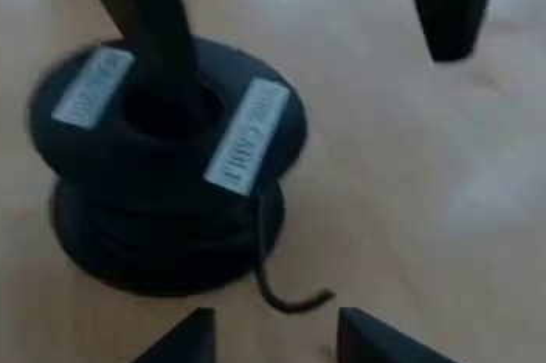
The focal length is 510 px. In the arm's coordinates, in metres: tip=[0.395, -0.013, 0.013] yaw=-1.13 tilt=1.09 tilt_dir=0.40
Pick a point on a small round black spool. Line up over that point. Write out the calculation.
Small round black spool: pixel (129, 163)
Spot straight below the gripper: (269, 361)
Error right in the picture ≈ -0.034 m
Error up in the picture ≈ 0.026 m
Picture right, in the arm's axes = (cos(yaw), sin(yaw)) = (cos(-1.13), sin(-1.13)) = (0.427, -0.904)
Picture up, in the arm's axes = (-sin(yaw), cos(yaw)) = (0.904, 0.427)
Move = error right · picture right + error up · picture up = -0.034 · (0.427, -0.904) + 0.026 · (0.904, 0.427) = (0.009, 0.042) m
Goal = tip + move = (0.395, -0.013) + (0.009, 0.042) = (0.404, 0.029) m
Distance to move = √(0.009² + 0.042²) = 0.043 m
Lined up before moving (within 0.02 m)? 0.043 ≥ 0.02, so no
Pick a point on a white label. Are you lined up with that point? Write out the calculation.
White label: pixel (233, 168)
Spot straight below the gripper: (269, 361)
Error right in the picture ≈ -0.011 m
Error up in the picture ≈ 0.027 m
Picture right, in the arm's axes = (cos(yaw), sin(yaw)) = (cos(-1.13), sin(-1.13)) = (0.427, -0.904)
Picture up, in the arm's axes = (-sin(yaw), cos(yaw)) = (0.904, 0.427)
Move = error right · picture right + error up · picture up = -0.011 · (0.427, -0.904) + 0.027 · (0.904, 0.427) = (0.020, 0.021) m
Goal = tip + move = (0.395, -0.013) + (0.020, 0.021) = (0.415, 0.008) m
Distance to move = √(0.020² + 0.021²) = 0.029 m
Lined up (within 0.02 m)? 0.029 ≥ 0.02, so no
